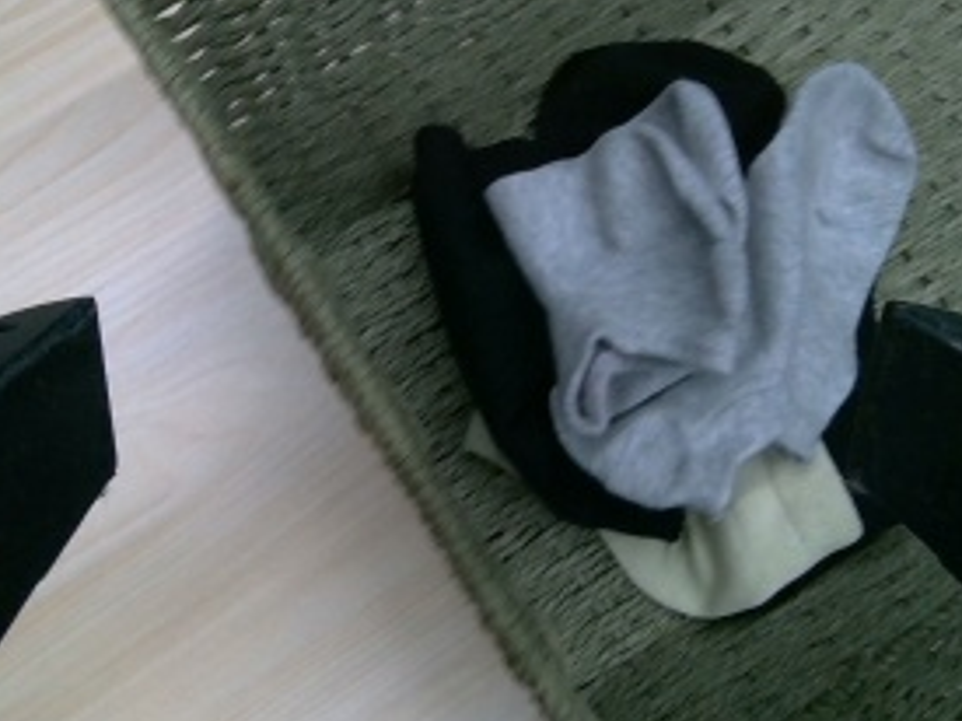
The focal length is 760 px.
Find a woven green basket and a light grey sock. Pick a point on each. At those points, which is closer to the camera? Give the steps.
Woven green basket: at (344, 22), depth ≈ 23.8 cm
Light grey sock: at (673, 260), depth ≈ 20.4 cm
Compare the depths: 20.4 < 23.8
Answer: light grey sock
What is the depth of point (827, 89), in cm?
23.1
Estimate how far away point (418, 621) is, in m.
0.245
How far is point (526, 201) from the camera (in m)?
0.220
